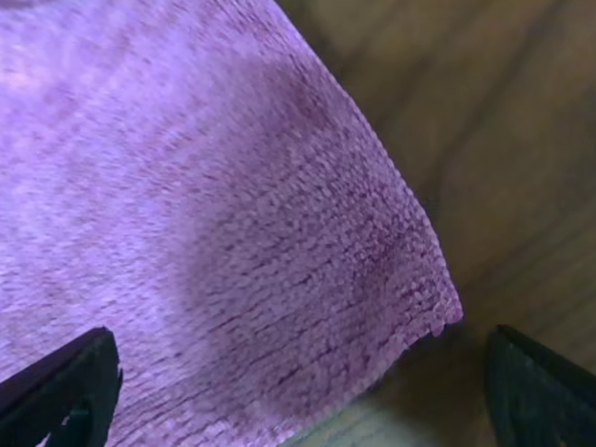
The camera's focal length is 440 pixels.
On which side, left or right, of the fingers is the cloth at (142, 187)?
Answer: left
Where does the cloth at (142, 187) lie vertically with respect to the gripper's line of approach, according to the wrist camera? I need it in mm.
Answer: 21 millimetres up
